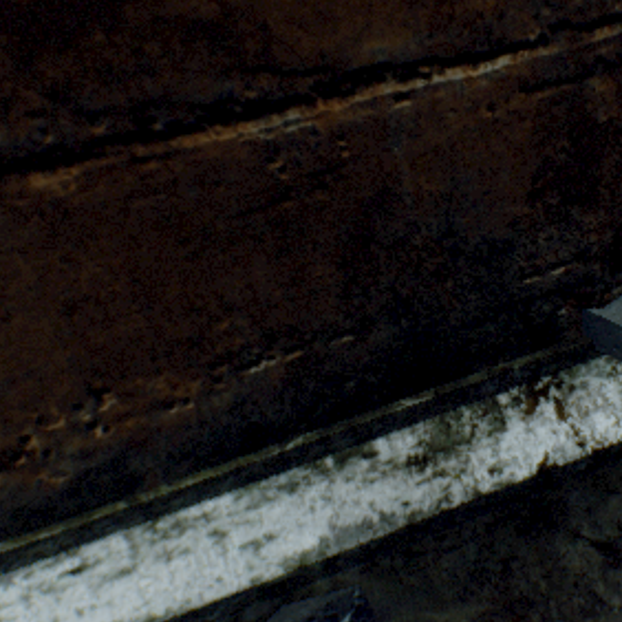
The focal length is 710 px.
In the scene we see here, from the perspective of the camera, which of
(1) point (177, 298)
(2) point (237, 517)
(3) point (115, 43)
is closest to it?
(3) point (115, 43)

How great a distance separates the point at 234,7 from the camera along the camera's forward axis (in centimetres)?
76

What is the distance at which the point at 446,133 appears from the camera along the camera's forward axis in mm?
855

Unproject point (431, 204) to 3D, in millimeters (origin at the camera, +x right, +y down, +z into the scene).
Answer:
(159, -142, 897)

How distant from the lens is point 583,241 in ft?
3.13

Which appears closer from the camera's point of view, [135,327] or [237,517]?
[135,327]

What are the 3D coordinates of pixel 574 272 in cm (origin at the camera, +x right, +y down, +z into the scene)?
(38, -6, 97)

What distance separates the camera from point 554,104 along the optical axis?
2.80 feet

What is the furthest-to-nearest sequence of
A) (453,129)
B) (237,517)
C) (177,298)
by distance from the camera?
(237,517), (177,298), (453,129)

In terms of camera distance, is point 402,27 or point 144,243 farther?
point 144,243

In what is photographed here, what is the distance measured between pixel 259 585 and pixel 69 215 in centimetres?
55

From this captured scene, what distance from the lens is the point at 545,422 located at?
1.02 m

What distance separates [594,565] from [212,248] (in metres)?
0.63

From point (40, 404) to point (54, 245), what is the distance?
212 millimetres

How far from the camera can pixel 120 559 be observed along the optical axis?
104 cm

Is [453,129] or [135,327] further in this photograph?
[135,327]

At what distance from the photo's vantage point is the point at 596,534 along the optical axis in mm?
939

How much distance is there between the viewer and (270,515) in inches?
40.6

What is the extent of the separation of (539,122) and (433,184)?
16cm

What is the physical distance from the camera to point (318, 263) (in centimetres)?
92

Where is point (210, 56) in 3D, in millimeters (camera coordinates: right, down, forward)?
(-106, -283, 783)

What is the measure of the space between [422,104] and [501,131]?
11 centimetres

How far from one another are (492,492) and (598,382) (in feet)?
0.75
